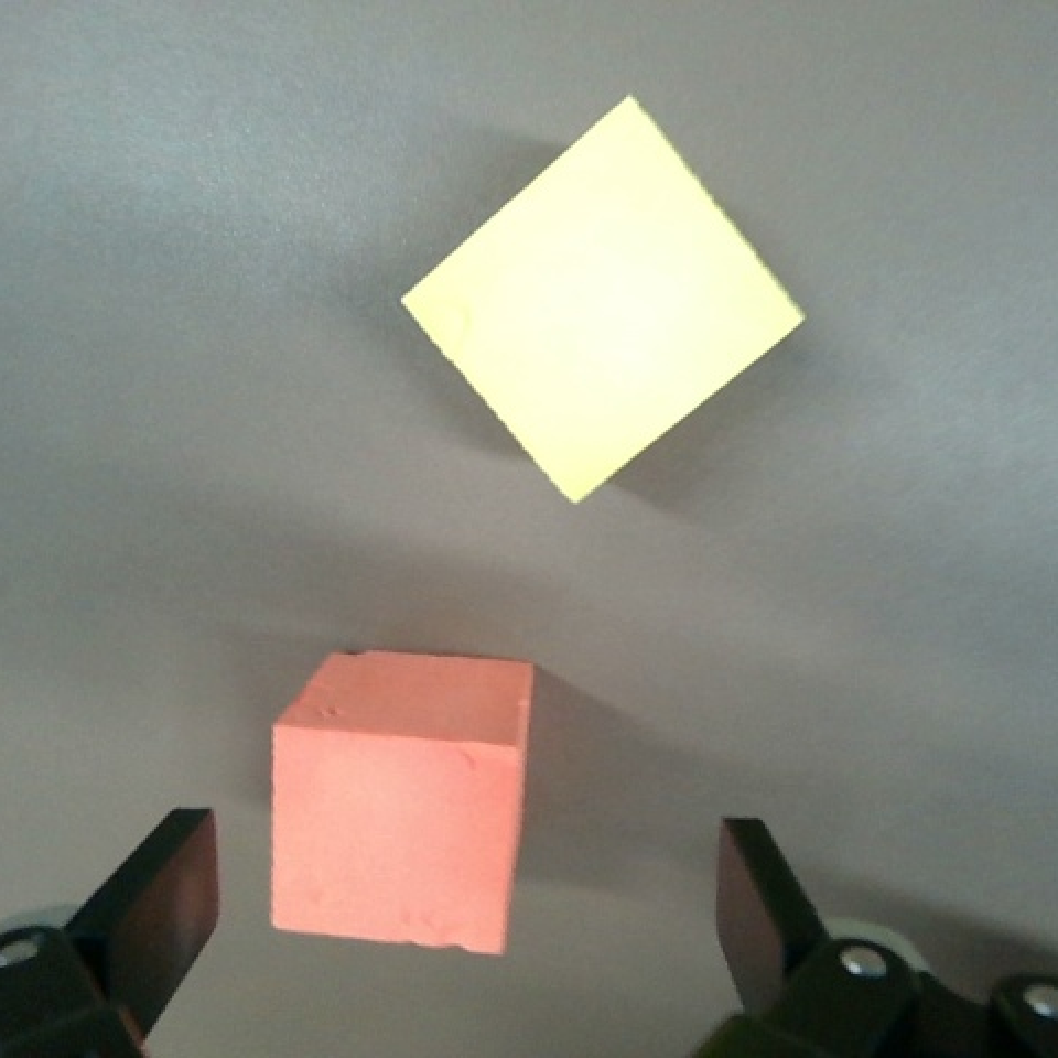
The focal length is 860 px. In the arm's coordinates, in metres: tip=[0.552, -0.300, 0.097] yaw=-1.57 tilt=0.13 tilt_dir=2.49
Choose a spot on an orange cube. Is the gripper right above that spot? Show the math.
Orange cube: pixel (402, 799)
Spot straight below the gripper: (494, 759)
Gap right in the image ≈ -0.024 m
Gap up in the image ≈ -0.011 m
Image right, in the arm's axes = (cos(yaw), sin(yaw)) = (cos(-1.57), sin(-1.57)) = (0.001, -1.000)
Image up, in the arm's axes = (-sin(yaw), cos(yaw)) = (1.000, 0.001)
Move = gap right × image right + gap up × image up = -0.024 × (0.001, -1.000) + (-0.011) × (1.000, 0.001) = (-0.011, 0.024) m
New position = tip + move = (0.552, -0.300) + (-0.011, 0.024) = (0.541, -0.276) m
Distance to move = √((-0.011)² + 0.024²) = 0.026 m
Lined up (within 0.02 m)? 0.026 ≥ 0.02, so no
